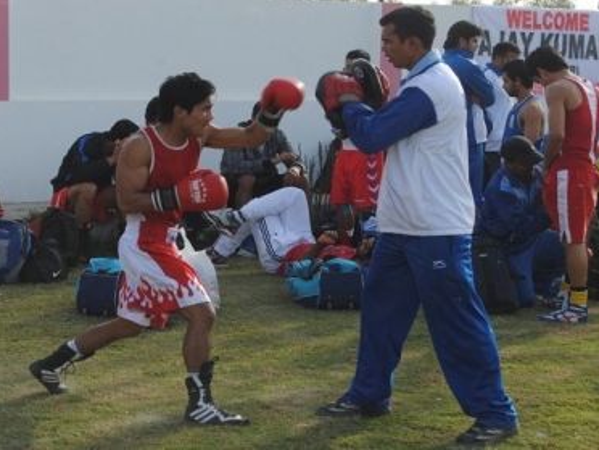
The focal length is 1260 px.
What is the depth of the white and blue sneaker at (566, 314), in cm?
773.8
